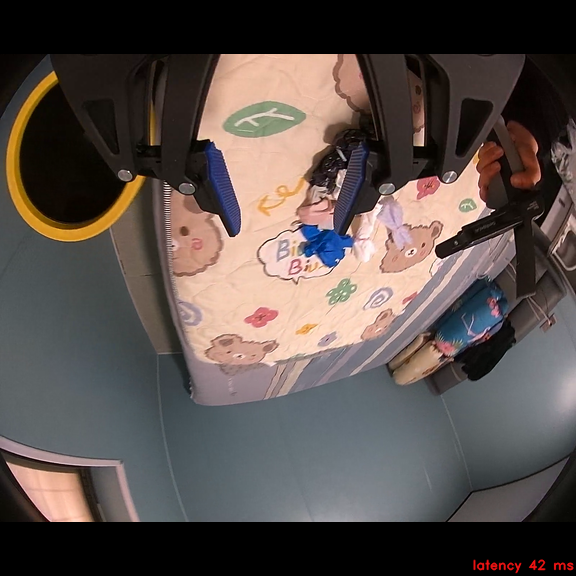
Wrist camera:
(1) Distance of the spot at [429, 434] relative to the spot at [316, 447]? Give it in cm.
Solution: 130 cm
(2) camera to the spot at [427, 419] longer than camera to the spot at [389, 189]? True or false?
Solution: true
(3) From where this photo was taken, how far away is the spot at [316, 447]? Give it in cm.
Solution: 136 cm
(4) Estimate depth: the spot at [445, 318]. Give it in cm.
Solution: 136 cm
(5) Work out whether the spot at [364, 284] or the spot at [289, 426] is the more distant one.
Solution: the spot at [289, 426]
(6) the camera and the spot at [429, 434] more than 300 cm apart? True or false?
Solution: false
